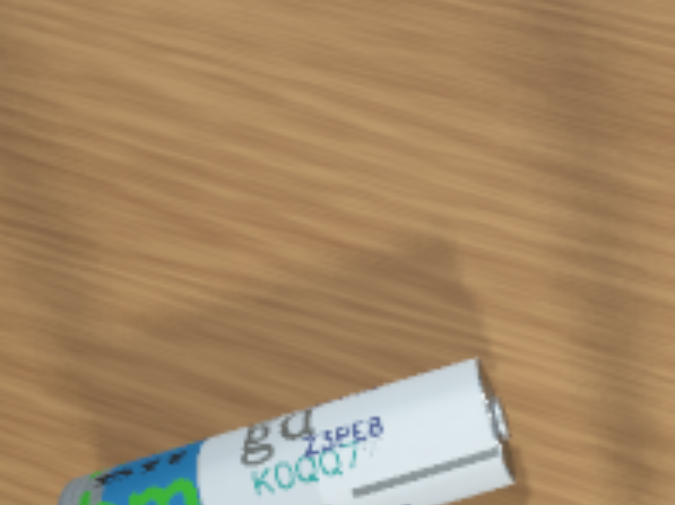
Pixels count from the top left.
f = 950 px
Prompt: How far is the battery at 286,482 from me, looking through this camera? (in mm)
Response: 144mm.

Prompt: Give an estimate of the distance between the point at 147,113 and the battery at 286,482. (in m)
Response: 0.085m.

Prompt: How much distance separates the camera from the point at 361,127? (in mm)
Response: 182mm.

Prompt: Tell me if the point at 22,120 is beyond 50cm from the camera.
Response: No.

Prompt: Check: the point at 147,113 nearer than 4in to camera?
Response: No.

